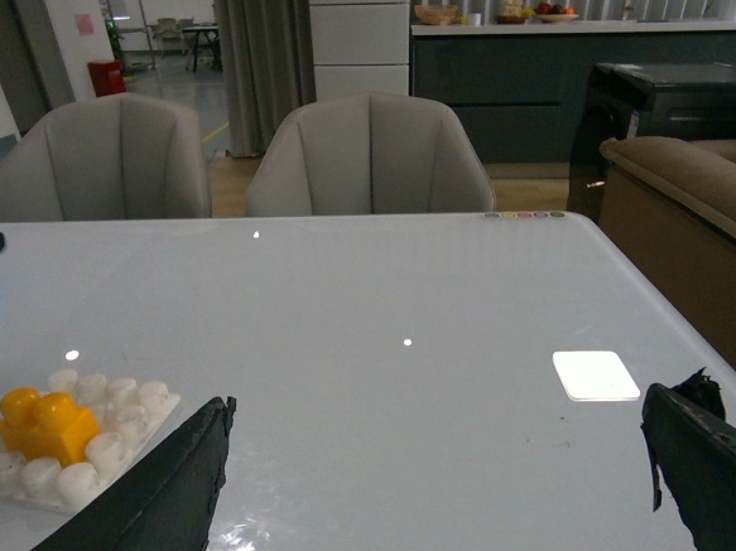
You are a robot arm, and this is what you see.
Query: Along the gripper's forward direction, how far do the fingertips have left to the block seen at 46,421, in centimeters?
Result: 18.3 cm.
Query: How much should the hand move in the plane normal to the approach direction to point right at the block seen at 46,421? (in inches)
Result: Left 9.6 in; down 7.5 in.
